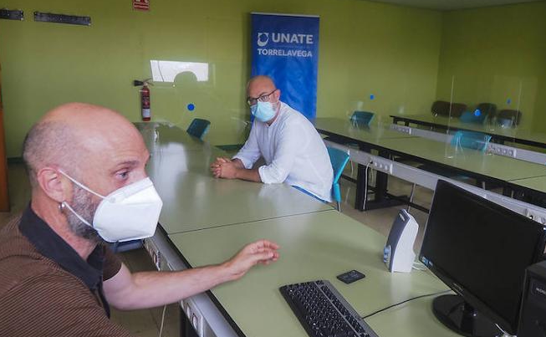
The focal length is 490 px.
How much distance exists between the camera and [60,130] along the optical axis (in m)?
1.12

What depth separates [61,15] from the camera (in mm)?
6349

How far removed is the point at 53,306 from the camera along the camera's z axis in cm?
91

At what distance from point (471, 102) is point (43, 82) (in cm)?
541

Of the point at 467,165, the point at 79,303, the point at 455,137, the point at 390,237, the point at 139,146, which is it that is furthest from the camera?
the point at 455,137

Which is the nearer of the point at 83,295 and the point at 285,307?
the point at 83,295

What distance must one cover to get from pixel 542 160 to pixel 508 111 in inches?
45.9

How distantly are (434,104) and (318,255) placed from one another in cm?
774

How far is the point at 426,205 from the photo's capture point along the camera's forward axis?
4.97 metres

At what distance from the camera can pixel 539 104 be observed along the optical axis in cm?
749

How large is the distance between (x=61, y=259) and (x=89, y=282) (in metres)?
0.10

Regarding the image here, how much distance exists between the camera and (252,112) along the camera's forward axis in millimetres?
3034

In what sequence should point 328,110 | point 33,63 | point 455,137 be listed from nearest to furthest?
point 455,137
point 33,63
point 328,110

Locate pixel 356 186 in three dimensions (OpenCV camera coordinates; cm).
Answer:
(91, 20, 512)

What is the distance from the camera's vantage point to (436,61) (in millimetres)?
9454

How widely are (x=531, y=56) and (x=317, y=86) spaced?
3.49 metres

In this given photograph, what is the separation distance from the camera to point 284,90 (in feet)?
25.1

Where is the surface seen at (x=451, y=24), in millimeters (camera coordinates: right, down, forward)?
(3429, -2746, 9121)

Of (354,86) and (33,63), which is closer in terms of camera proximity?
(33,63)

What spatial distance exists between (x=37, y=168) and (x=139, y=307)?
1.90ft

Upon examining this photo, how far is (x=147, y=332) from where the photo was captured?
258 centimetres

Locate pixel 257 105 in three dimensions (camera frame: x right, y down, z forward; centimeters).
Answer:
(-8, -38, 298)

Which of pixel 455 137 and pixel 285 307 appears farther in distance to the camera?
pixel 455 137
